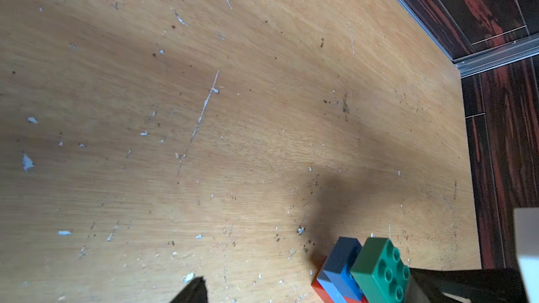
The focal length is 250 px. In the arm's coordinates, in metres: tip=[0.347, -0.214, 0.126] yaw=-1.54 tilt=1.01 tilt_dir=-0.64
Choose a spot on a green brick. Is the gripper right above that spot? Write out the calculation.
Green brick: pixel (379, 271)
Going straight down, the gripper lands at: (303, 288)
Offset right in the image ≈ 0.099 m
Offset up in the image ≈ -0.010 m (measured in the arm's xy plane; from this camera angle, the point appears above the landing spot)
Image right, in the arm's axes = (cos(yaw), sin(yaw)) = (cos(-1.54), sin(-1.54)) = (0.031, -1.000)
Image up, in the arm's axes = (-sin(yaw), cos(yaw)) = (1.000, 0.031)
Move = offset right * image right + offset up * image up = 0.099 * (0.031, -1.000) + (-0.010) * (1.000, 0.031) = (-0.007, -0.099) m
Goal = tip + move = (0.347, -0.214) + (-0.007, -0.099) = (0.340, -0.313) m
Length of the move = sqrt((-0.007)^2 + (-0.099)^2) = 0.099 m
Lined up (within 0.02 m)? 0.099 >= 0.02, so no
